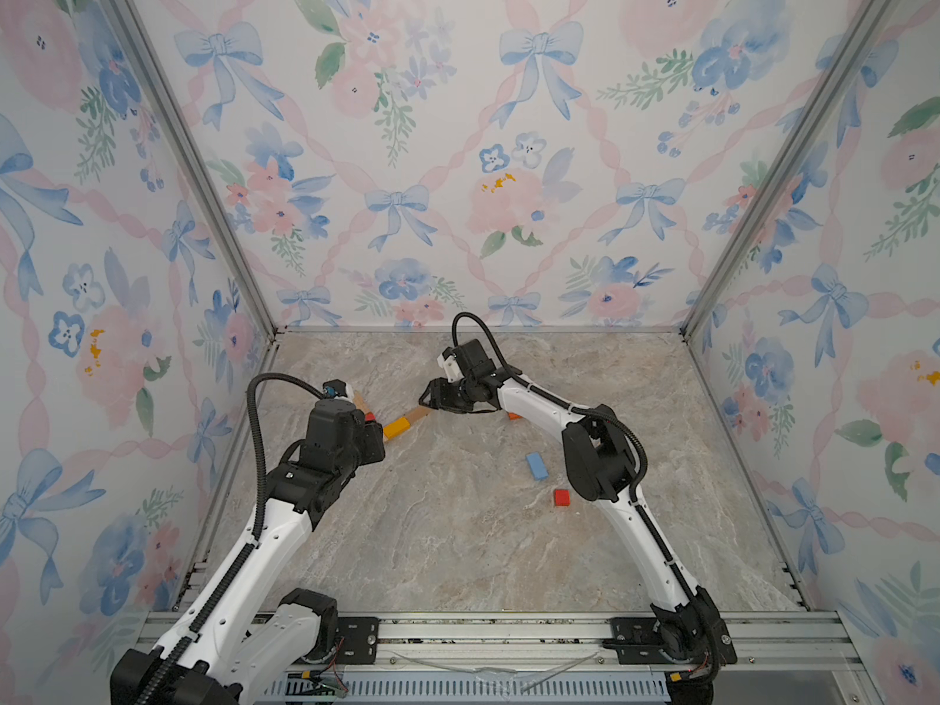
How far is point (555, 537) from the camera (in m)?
0.877
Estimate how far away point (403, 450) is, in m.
0.996
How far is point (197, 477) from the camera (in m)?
0.936
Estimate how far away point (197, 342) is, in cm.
93.9
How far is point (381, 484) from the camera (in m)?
0.945
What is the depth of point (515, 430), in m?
1.036
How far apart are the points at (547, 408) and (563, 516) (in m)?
0.305
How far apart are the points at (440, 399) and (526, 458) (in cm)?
23.5
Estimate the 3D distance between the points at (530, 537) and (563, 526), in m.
0.074
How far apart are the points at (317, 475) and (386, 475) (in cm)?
38.4
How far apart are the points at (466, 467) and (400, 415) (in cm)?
20.5
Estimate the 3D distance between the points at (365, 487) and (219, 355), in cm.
46.8
